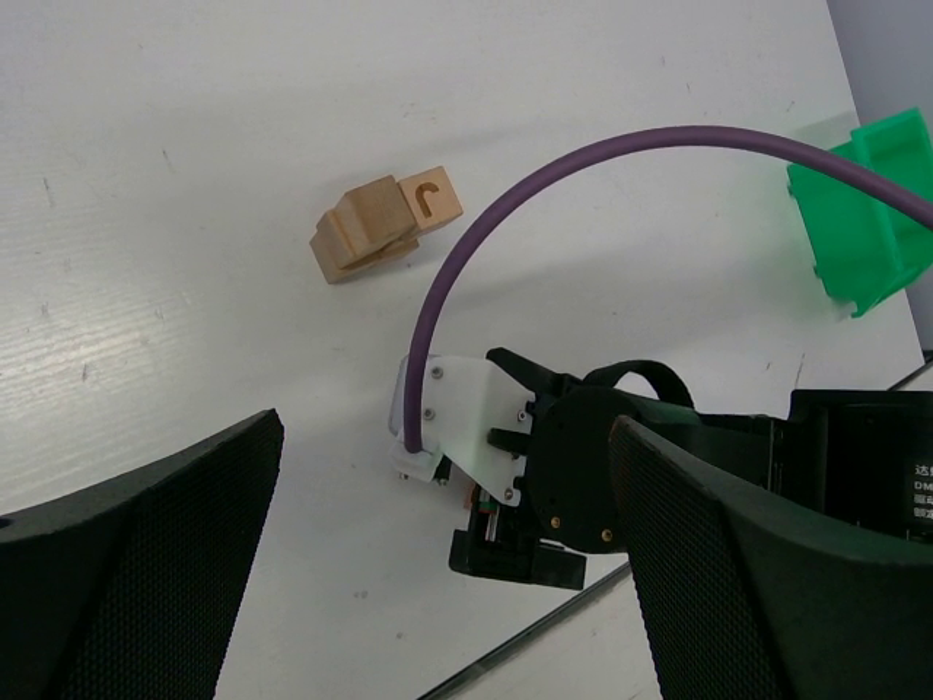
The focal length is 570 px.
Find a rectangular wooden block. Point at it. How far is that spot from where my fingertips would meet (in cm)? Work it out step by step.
Where the fingertips would meet: pixel (441, 421), depth: about 14.9 cm
Rectangular wooden block: pixel (429, 193), depth: about 31.6 cm
Ahead = object depth - fingertip depth = 31.6 - 14.9 = 16.7 cm
Right of the fingertips: about -1.4 cm
Down from the fingertips: about -10.7 cm
Distance = sqrt(ahead^2 + right^2 + down^2) = sqrt(16.7^2 + (-1.4)^2 + (-10.7)^2) = 19.9 cm
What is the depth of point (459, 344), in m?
0.42
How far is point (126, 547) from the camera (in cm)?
8.3
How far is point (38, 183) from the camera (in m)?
0.31
